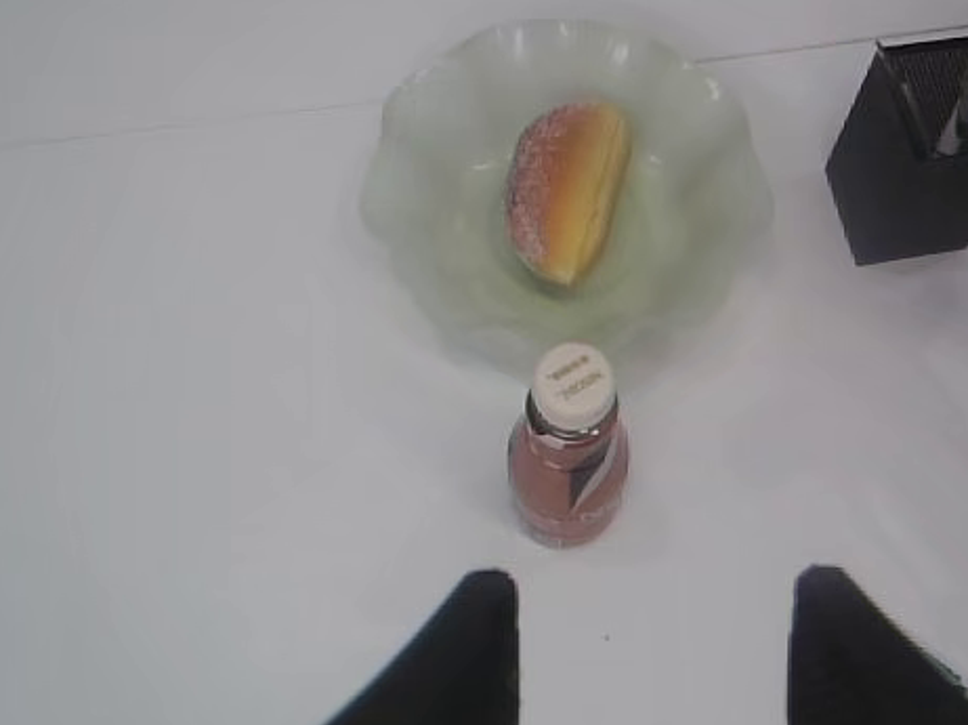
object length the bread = 4.0 inches
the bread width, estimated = 2.3 inches
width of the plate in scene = 8.5 inches
